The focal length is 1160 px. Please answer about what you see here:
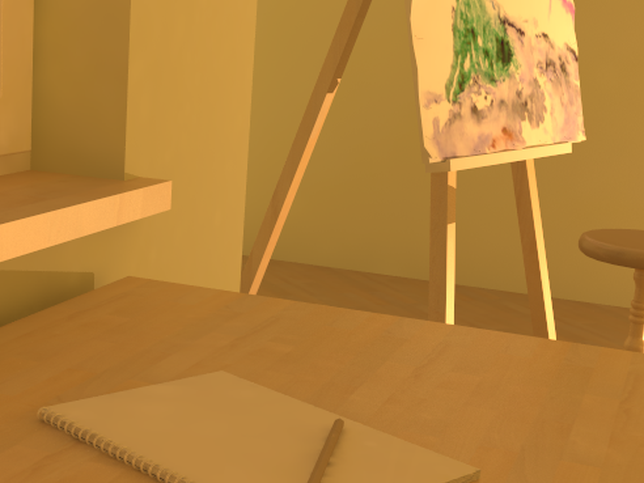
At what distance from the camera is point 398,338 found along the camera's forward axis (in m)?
1.31

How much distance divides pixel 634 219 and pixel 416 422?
388cm

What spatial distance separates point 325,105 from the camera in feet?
11.8

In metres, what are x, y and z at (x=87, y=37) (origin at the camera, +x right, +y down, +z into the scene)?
(-0.31, -0.27, 1.53)

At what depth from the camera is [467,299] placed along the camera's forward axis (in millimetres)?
4748

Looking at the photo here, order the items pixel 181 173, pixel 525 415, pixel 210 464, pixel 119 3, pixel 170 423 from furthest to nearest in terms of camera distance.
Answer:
pixel 181 173 > pixel 119 3 > pixel 525 415 > pixel 170 423 > pixel 210 464

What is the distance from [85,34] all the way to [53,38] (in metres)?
0.05

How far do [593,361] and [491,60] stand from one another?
2.04m

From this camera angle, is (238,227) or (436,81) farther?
(436,81)

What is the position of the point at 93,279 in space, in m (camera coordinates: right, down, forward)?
(-0.30, 0.05, 1.50)

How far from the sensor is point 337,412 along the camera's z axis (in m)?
1.05

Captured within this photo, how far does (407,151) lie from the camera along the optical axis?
498cm

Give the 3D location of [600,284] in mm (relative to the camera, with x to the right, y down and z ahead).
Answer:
(1113, 176, 4827)

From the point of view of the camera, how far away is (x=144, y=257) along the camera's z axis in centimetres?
164

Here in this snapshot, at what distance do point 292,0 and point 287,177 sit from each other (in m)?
1.59

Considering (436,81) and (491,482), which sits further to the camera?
(436,81)

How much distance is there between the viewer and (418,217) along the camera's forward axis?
16.4 ft

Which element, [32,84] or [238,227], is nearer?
[32,84]

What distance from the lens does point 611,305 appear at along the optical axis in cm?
482

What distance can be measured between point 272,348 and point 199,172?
0.62 metres

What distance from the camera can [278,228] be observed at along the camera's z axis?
375cm

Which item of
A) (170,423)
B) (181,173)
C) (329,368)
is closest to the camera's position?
(170,423)

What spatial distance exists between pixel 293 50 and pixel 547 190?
123cm
